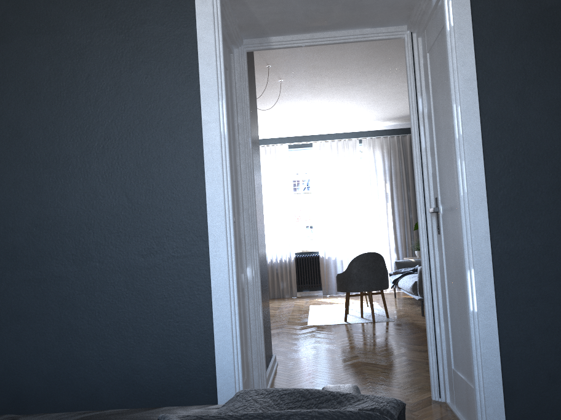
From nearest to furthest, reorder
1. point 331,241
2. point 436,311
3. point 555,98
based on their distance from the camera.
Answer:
point 555,98
point 436,311
point 331,241

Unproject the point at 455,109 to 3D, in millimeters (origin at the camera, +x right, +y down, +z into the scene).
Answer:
(743, -427, 2315)

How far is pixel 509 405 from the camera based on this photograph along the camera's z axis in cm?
223

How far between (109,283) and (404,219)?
785cm

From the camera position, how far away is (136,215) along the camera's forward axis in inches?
94.0

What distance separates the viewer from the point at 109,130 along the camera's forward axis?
242 centimetres

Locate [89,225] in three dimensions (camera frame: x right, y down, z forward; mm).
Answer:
(-838, 66, 2398)

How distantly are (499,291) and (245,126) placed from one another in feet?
5.77

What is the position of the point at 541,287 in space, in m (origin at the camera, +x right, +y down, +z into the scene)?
(1.08, 0.32, 2.25)

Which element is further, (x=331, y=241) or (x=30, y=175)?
(x=331, y=241)

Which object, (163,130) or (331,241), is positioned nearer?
(163,130)

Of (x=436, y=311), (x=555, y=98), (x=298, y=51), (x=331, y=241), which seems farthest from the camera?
(x=331, y=241)

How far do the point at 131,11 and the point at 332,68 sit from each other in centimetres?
427

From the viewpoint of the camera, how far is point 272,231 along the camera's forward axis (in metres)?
9.81

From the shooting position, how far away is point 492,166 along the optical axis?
2.29m

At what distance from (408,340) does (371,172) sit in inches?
201

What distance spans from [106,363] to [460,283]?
171 cm

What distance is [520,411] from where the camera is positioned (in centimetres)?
223

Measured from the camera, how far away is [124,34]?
2.44 m

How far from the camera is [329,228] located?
384 inches

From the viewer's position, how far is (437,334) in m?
3.15

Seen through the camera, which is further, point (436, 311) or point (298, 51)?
point (298, 51)

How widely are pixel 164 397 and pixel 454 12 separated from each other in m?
2.05
